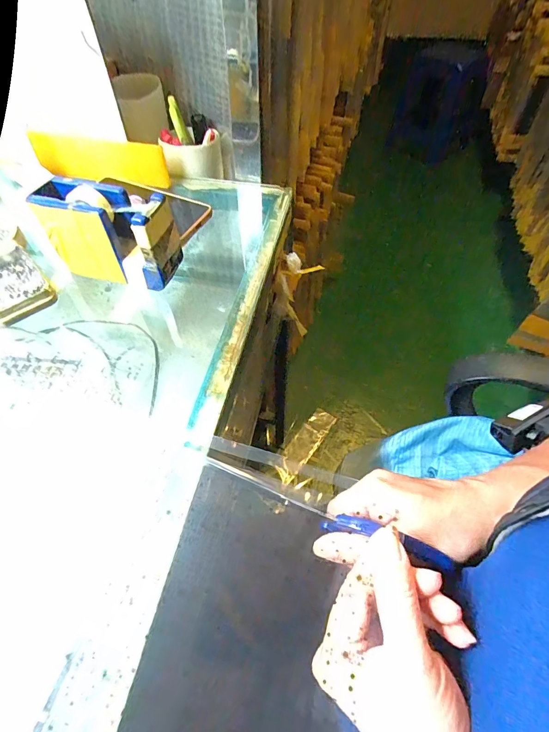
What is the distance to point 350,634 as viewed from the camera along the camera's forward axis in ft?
0.645

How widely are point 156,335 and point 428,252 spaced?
1.297m

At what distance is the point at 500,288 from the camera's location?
141.8cm

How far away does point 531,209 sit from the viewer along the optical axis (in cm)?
131.3

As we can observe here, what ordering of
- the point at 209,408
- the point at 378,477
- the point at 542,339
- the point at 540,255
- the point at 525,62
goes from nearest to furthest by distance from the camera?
the point at 378,477 → the point at 209,408 → the point at 542,339 → the point at 540,255 → the point at 525,62

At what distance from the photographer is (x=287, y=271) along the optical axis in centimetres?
43.3

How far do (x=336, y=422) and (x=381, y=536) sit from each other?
3.048ft

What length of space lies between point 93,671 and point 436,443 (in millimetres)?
466

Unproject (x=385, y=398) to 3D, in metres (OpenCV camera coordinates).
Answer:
(0.370, 0.109, 1.227)

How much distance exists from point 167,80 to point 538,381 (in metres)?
0.634

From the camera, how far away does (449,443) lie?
1.688 feet

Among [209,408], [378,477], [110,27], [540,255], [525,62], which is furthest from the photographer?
[525,62]

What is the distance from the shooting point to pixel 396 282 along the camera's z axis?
1.491 m

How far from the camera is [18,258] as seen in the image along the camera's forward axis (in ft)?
1.289

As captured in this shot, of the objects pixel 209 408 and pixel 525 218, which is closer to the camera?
pixel 209 408

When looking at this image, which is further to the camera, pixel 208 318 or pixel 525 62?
pixel 525 62

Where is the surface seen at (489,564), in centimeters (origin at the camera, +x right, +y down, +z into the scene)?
(12.3, 11.4, 21.1)

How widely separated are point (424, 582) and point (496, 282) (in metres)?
1.516

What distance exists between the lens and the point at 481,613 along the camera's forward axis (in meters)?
0.196

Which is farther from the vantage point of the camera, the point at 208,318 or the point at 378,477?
the point at 208,318

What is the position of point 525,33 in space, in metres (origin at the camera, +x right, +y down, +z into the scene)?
(1.089, -1.439, 1.591)

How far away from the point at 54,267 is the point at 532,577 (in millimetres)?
592

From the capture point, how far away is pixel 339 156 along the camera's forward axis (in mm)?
1227
